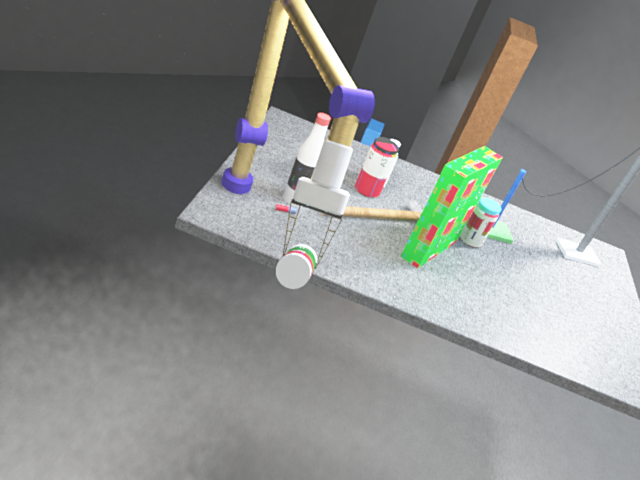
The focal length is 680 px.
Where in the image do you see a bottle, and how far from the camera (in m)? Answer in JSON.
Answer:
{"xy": [296, 266], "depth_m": 1.113}

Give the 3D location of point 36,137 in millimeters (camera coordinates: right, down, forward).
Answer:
(-1254, -453, 2986)

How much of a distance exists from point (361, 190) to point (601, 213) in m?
0.65

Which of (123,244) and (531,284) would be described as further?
(123,244)

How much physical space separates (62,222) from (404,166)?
1379 mm

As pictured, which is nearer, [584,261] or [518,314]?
[518,314]

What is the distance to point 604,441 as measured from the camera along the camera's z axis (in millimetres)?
2577

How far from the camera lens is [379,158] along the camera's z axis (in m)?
1.71

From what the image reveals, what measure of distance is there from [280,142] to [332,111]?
0.73 m

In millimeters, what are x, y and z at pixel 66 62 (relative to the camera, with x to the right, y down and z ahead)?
(-1322, -926, 3522)

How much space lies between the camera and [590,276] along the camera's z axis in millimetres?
1823

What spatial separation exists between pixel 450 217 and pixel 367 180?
0.29m

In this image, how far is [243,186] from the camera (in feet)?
5.18

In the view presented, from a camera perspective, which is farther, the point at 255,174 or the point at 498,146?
the point at 498,146

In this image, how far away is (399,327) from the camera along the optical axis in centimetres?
273.3

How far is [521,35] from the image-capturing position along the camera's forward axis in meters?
3.23

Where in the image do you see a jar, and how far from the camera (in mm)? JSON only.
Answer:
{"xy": [376, 167], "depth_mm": 1725}

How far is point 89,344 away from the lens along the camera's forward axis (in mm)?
2161

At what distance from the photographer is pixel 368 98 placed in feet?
3.75
